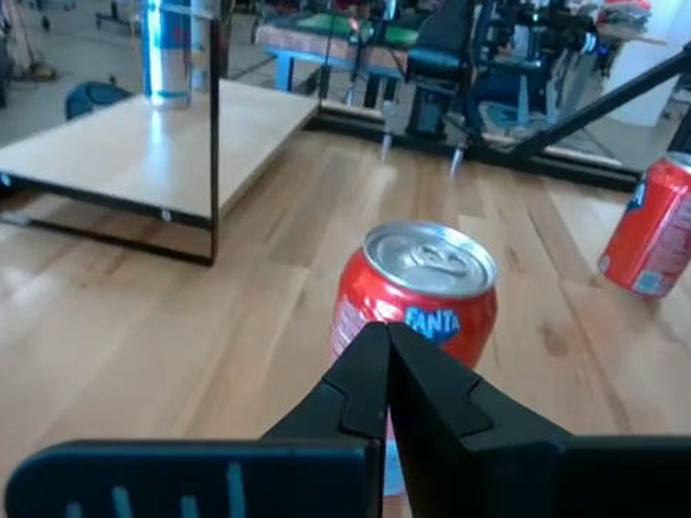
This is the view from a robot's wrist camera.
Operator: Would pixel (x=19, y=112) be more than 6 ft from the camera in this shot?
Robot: yes
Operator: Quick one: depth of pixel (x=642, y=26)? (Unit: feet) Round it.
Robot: about 12 ft
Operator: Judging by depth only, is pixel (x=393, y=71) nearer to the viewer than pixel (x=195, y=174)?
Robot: no
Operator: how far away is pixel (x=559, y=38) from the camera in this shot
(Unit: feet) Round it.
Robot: about 5 ft
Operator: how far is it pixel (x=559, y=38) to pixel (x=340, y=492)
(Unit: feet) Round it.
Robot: about 6 ft
